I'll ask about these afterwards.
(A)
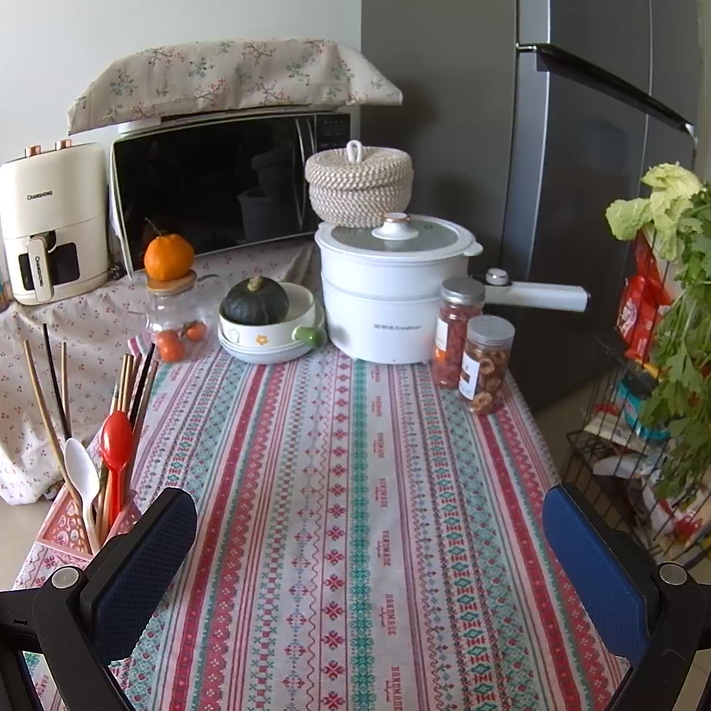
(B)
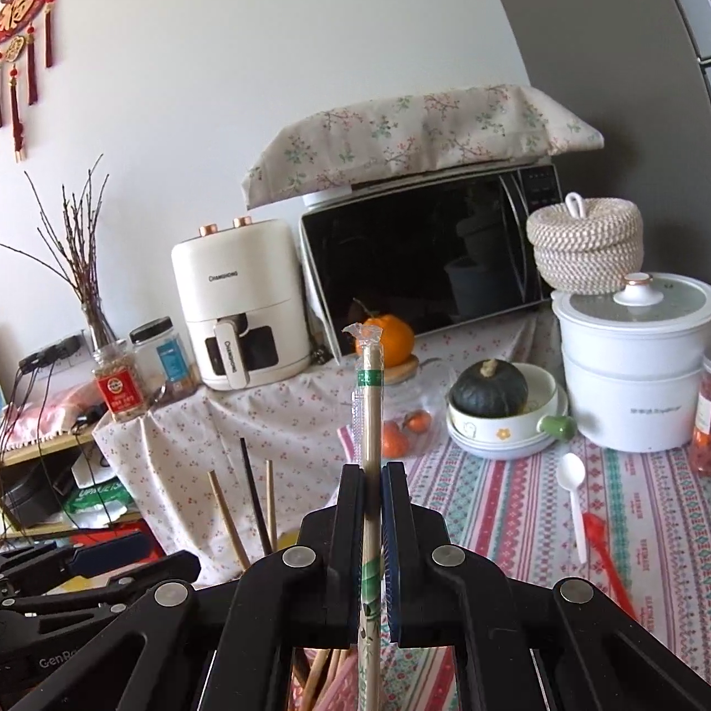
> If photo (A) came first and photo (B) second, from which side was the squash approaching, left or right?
left
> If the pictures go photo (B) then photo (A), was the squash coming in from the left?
no
